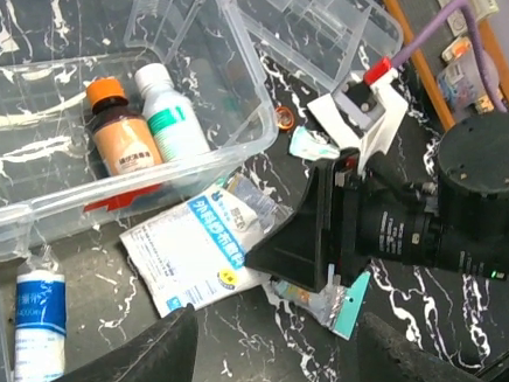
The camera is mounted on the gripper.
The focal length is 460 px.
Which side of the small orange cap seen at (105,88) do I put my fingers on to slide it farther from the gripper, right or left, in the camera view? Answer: right
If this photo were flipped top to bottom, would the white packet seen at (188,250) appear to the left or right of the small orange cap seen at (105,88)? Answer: right
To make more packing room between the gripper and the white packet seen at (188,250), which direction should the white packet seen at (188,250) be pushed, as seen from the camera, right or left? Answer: left
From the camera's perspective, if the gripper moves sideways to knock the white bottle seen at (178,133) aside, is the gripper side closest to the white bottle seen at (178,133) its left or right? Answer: left
